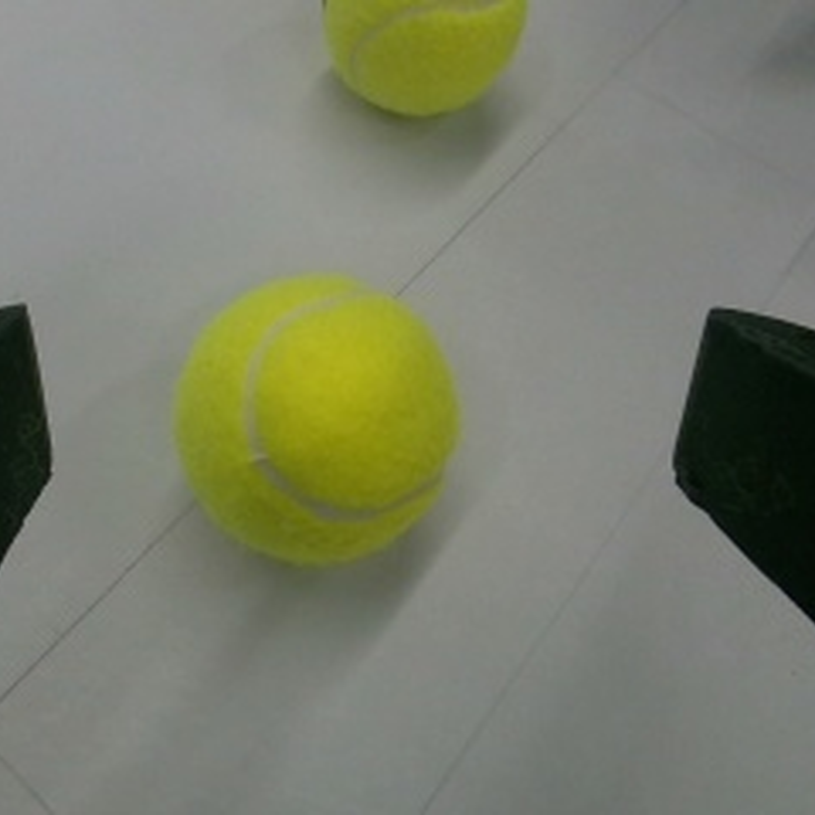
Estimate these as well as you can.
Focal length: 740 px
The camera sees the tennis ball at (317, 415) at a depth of 14.5cm.
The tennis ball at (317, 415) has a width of 6.2cm.
